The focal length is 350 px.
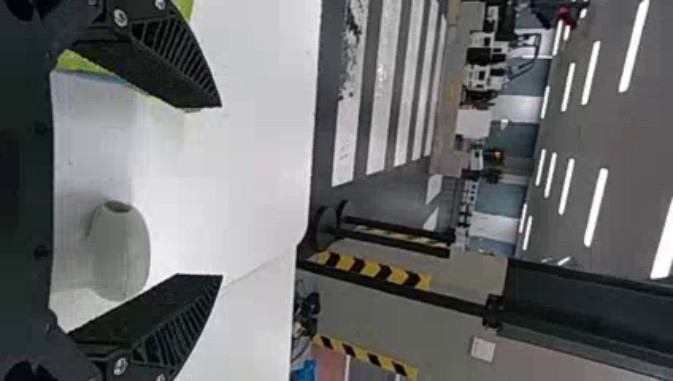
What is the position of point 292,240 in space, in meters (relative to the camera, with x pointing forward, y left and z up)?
(0.586, 0.083, -0.087)

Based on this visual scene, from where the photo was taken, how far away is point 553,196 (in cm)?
868.9

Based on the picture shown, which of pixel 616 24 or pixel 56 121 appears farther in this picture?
pixel 616 24

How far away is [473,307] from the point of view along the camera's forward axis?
1.33 meters

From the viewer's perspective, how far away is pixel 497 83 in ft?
28.79

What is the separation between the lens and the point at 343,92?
2465mm

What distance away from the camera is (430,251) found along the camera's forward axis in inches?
84.24

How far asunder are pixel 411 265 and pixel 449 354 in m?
0.60

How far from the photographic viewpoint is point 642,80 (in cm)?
445.6

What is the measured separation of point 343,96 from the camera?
2475 mm

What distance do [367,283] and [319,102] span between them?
1187mm

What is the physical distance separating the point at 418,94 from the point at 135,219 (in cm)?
467.2

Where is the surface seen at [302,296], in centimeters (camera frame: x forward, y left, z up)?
(234.6, 26.9, -73.0)

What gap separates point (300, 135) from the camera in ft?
1.83

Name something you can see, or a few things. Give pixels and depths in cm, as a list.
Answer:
- pale scanner (119, 251): 23.5 cm

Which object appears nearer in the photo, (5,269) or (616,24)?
(5,269)

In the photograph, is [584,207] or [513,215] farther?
[513,215]

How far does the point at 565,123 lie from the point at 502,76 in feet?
6.45
